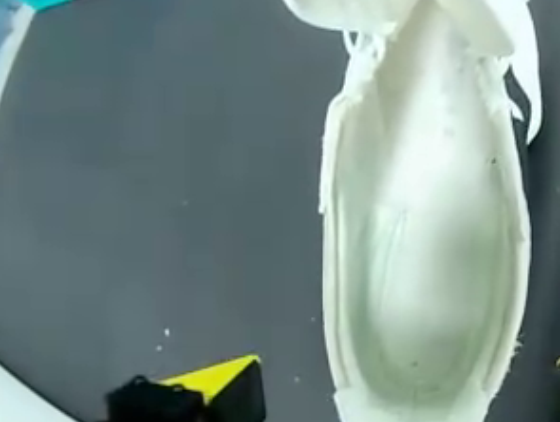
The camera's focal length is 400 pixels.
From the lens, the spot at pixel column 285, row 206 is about 25 centimetres away.
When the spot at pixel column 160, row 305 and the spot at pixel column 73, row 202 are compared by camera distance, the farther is the spot at pixel column 73, row 202.
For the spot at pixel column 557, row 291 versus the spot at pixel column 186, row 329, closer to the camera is the spot at pixel column 557, row 291.
